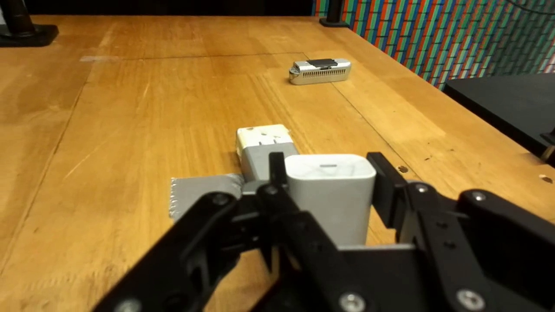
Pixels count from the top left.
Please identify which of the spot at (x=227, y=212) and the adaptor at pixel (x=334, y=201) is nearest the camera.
The spot at (x=227, y=212), I think.

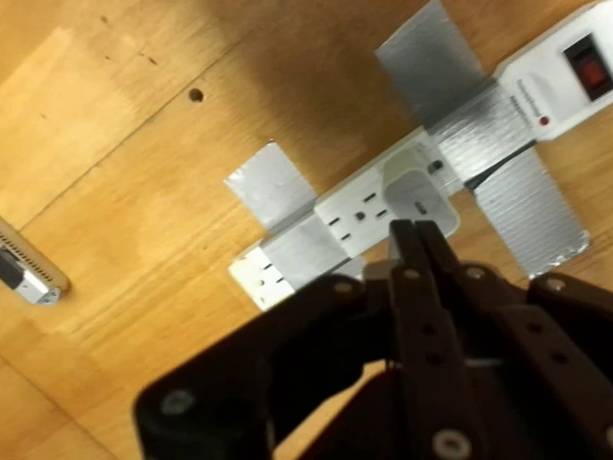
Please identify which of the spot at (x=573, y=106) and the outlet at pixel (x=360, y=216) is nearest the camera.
The spot at (x=573, y=106), I think.

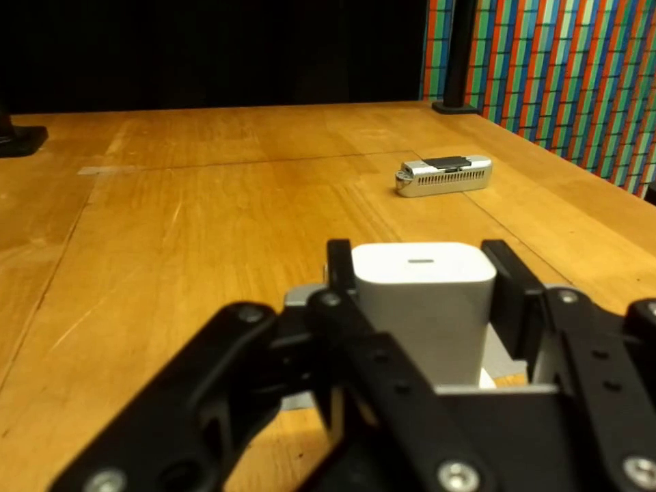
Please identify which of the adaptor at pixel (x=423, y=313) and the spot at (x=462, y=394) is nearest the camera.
The spot at (x=462, y=394), I think.

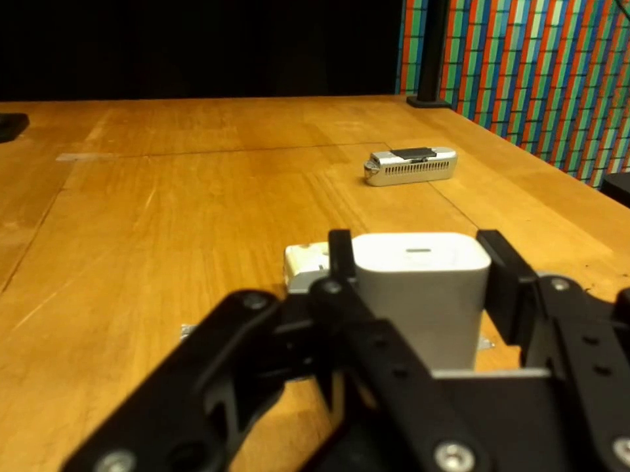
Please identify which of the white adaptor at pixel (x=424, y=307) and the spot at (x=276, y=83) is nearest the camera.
The white adaptor at pixel (x=424, y=307), I think.

